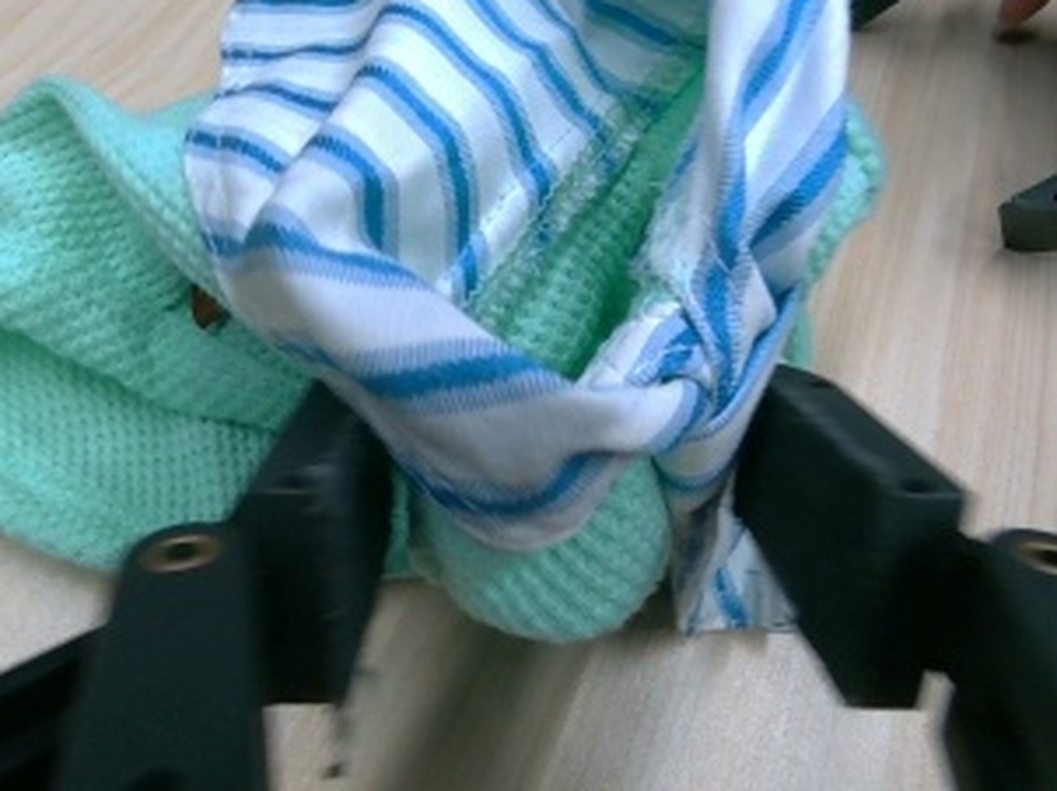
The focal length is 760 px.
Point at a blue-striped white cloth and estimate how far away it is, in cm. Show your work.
Position in the image: (442, 75)
Edges: (185, 162), (797, 295)
Apparent span = sqrt((797 - 185)^2 + (295 - 162)^2) = 626 px
Physical span: about 7.2 cm
Distance = focal length * physical span / apparent span = 760 * 7.2 / 626 = 8.7 cm
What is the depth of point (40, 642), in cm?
11.5
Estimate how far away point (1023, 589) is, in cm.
6.1
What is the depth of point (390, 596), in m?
0.126
